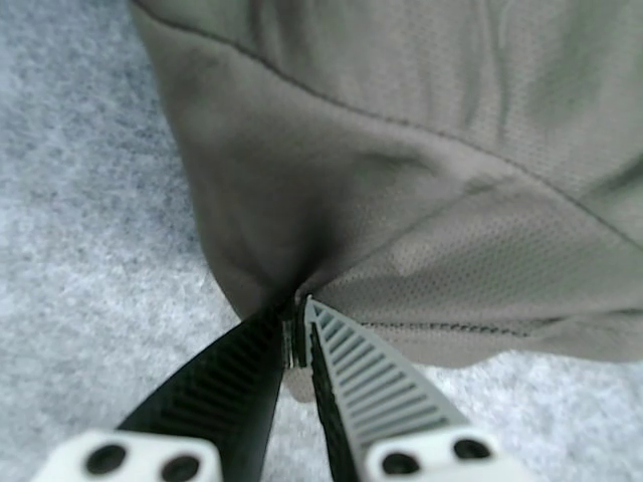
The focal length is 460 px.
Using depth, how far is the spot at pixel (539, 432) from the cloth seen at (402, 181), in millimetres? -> ~99 millimetres
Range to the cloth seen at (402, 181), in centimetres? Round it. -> ~11 centimetres
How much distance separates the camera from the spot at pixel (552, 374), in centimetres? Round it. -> ~14 centimetres
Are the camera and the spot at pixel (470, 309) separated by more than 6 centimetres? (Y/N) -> Y
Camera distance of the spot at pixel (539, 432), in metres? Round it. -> ~0.15 metres
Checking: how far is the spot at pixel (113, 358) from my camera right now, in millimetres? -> ~140 millimetres
